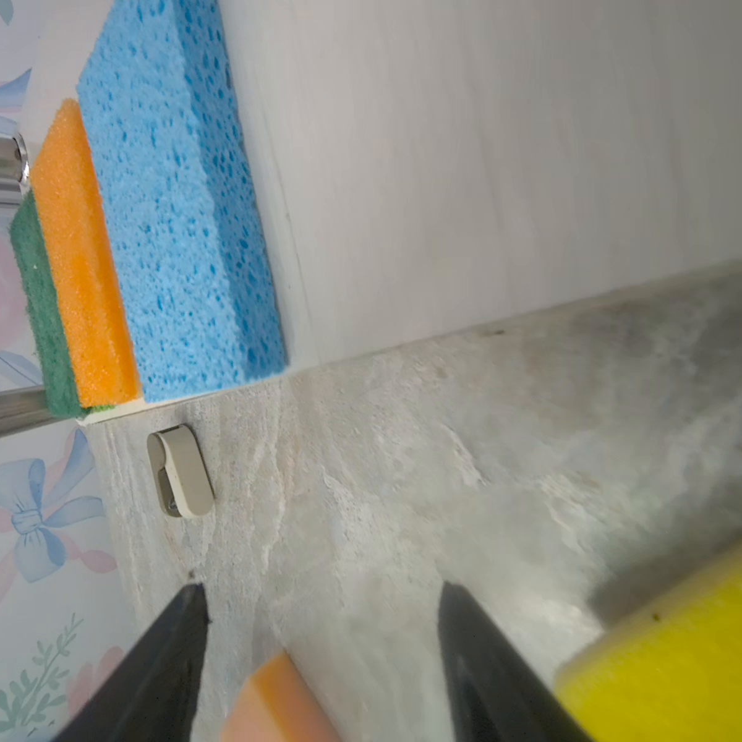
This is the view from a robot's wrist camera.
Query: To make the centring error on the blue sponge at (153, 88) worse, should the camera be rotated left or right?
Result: right
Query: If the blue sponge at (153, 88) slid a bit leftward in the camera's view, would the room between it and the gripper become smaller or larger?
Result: larger
